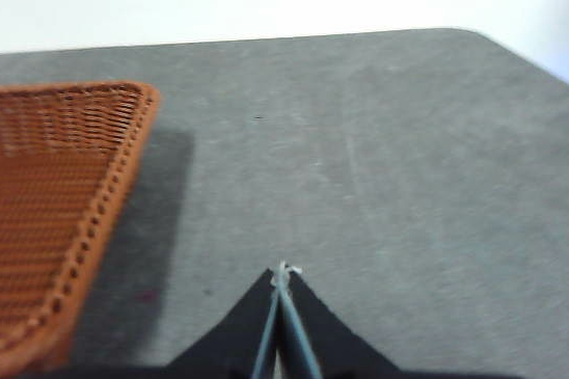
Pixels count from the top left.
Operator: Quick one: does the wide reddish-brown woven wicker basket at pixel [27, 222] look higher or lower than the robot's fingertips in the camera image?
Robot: higher
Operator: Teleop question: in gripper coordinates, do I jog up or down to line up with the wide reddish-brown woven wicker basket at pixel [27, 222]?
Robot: down
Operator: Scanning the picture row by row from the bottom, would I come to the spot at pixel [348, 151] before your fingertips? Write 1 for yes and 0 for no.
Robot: 0
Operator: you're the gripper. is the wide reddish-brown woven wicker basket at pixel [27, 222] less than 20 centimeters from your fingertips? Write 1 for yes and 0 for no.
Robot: 0
